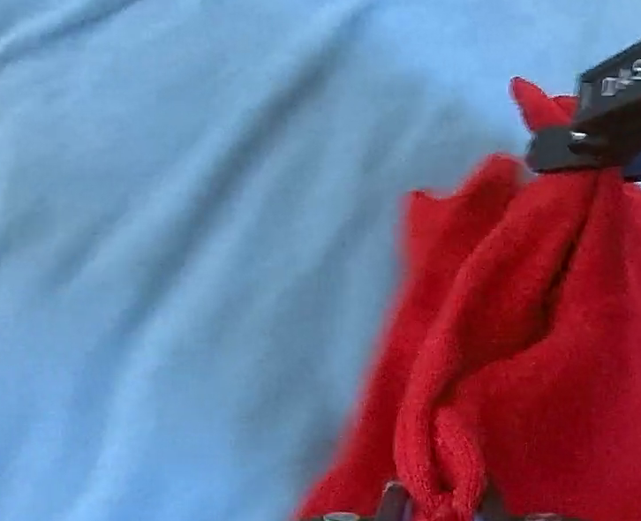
Input: Estimate the distance from the camera to the point at (75,1). [centimeters] Format: JSON
Output: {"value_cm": 35.9}
Input: Estimate the distance from the camera to the point at (149,136). [centimeters] Format: JSON
Output: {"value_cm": 30.3}
Input: Estimate the distance from the camera to the point at (301,189). [centimeters] Format: JSON
Output: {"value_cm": 30.7}
